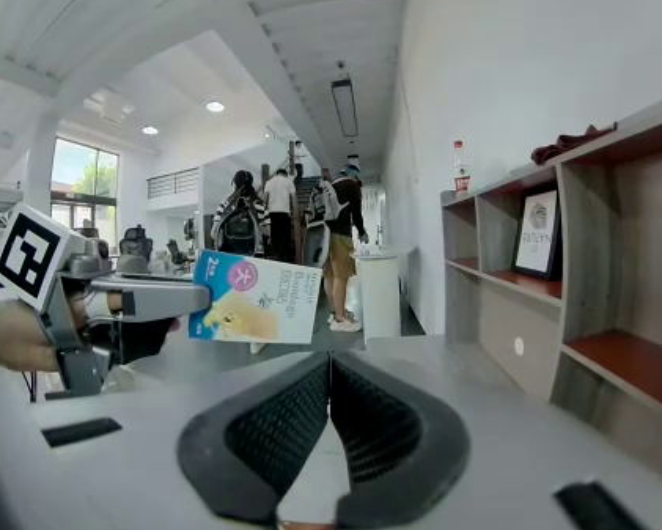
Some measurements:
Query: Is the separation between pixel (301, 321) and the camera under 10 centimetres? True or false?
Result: False.
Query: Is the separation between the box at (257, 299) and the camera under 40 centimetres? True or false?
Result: True.
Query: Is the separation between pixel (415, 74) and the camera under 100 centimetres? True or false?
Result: False.
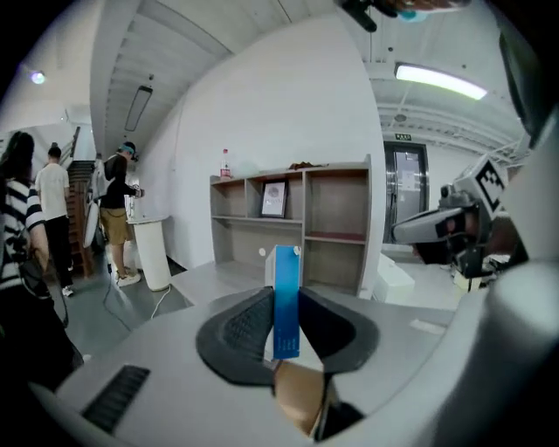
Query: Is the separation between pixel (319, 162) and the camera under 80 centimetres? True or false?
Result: True.
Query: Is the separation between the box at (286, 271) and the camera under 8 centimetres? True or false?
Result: False.
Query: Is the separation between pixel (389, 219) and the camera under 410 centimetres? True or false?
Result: True.
